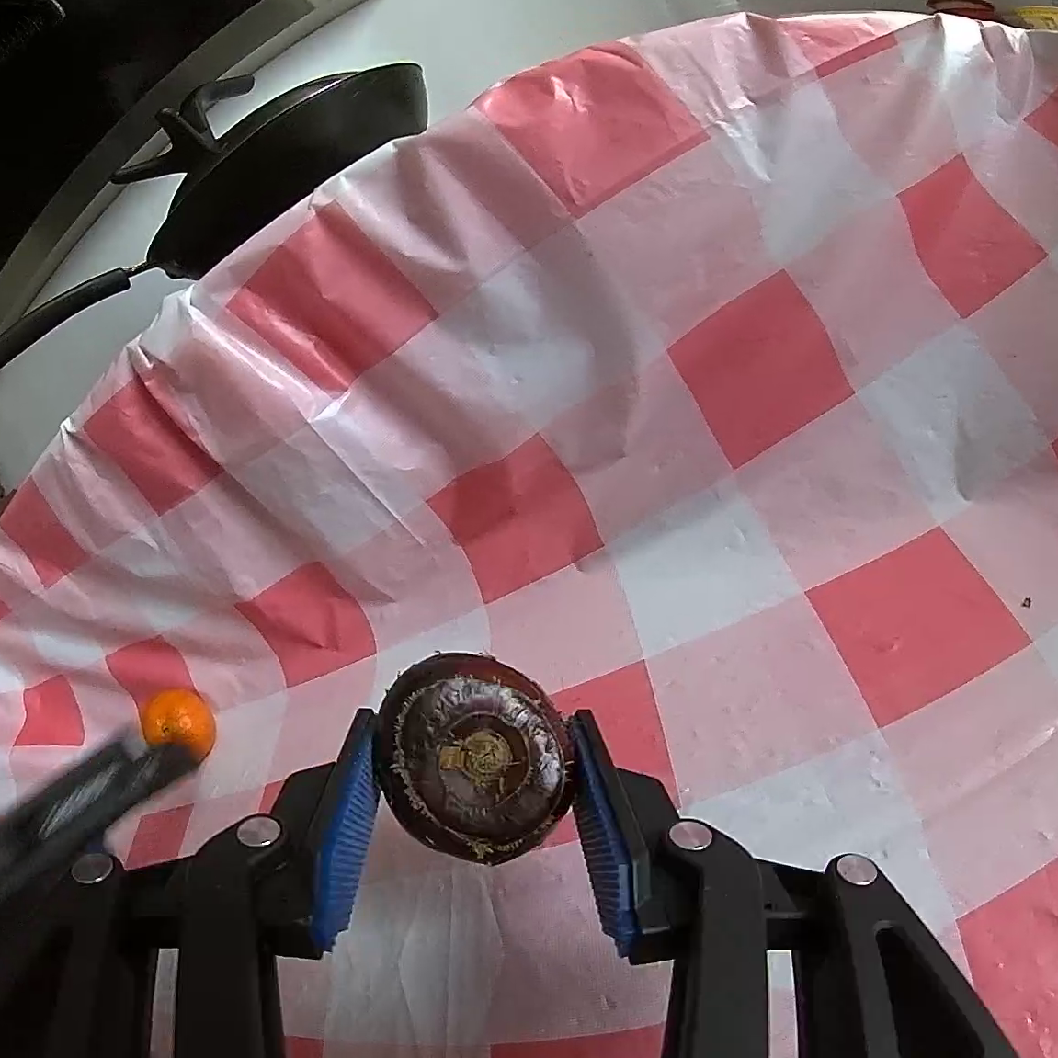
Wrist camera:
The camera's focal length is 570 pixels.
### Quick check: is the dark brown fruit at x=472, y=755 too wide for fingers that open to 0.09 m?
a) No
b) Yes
a

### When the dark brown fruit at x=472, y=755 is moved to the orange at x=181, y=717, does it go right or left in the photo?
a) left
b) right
a

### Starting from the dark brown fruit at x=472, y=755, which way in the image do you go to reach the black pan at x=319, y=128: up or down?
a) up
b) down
a

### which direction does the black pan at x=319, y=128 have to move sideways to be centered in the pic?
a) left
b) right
b

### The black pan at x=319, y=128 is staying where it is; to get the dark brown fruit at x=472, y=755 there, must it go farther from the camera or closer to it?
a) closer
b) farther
b

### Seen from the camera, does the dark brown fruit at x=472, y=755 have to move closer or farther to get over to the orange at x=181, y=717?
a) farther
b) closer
a

